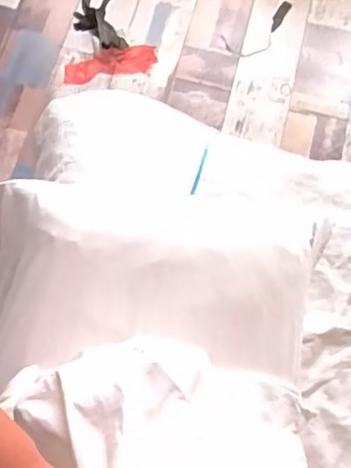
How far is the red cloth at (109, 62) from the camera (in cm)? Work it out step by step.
Opposite edges: (63, 73), (157, 56)
True size ≈ 26.9 cm
Size in the image = √((157 - 63)² + (73 - 56)²) = 96 px
Focal length ≈ 560 px
Depth = focal length × true size / size in the image = 560 × 26.9 / 96 = 156.9 cm
